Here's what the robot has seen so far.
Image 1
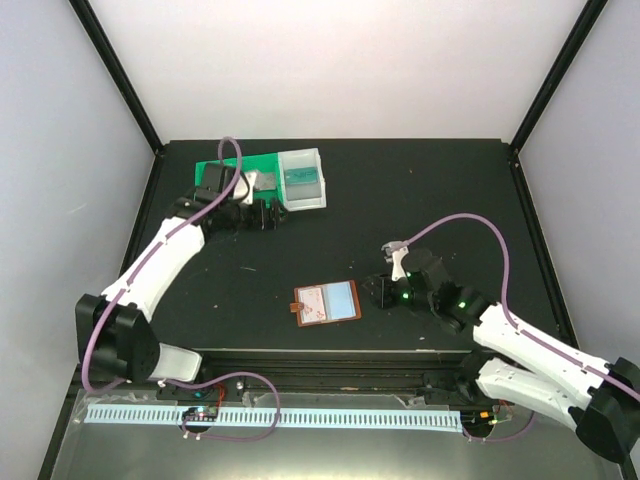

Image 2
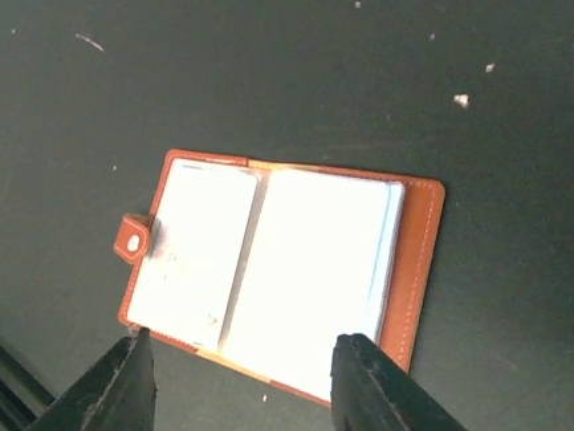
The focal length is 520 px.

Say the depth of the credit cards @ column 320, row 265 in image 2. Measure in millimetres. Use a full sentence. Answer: The range from the camera to the credit cards @ column 320, row 265 in image 2 is 239 mm.
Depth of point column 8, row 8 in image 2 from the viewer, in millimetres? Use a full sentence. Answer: The depth at point column 8, row 8 in image 2 is 441 mm.
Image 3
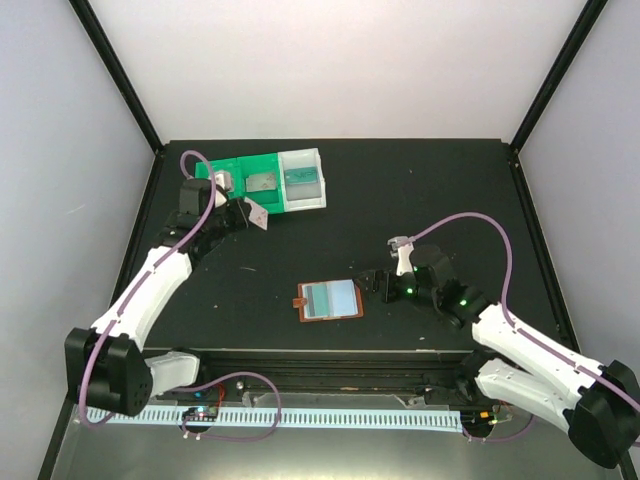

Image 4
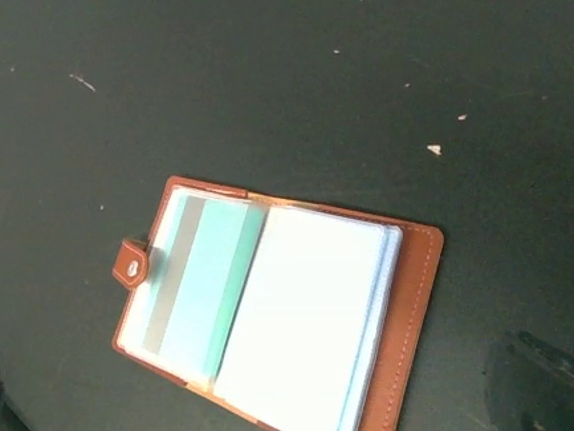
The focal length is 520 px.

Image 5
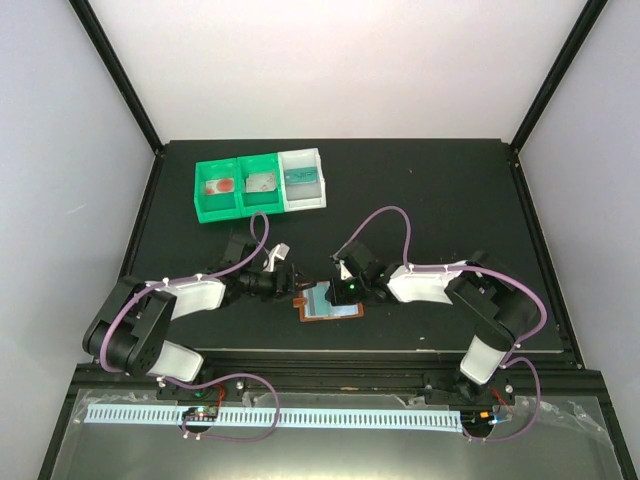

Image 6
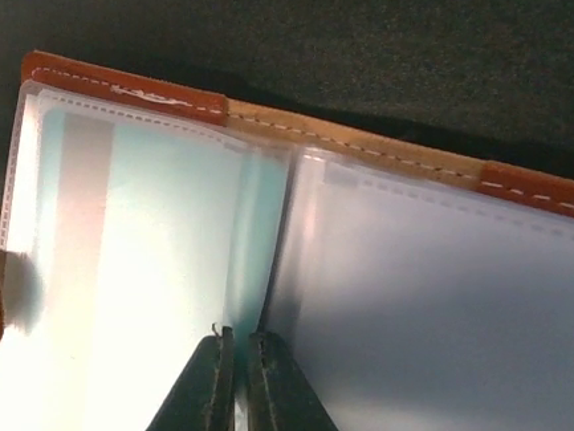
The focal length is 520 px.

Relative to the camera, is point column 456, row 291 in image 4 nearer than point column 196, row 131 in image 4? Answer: yes
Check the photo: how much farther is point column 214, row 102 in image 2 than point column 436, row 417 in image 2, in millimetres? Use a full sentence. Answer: Taking point column 436, row 417 in image 2 as the reference, point column 214, row 102 in image 2 is farther away by 231 mm.
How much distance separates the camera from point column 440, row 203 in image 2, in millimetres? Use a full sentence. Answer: Along the camera's viewing axis, point column 440, row 203 in image 2 is 227 mm out.
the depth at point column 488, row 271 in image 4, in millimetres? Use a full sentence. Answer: Point column 488, row 271 in image 4 appears at a camera distance of 214 mm.
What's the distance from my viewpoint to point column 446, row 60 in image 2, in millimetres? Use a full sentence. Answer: Looking through the camera, point column 446, row 60 in image 2 is about 242 mm away.
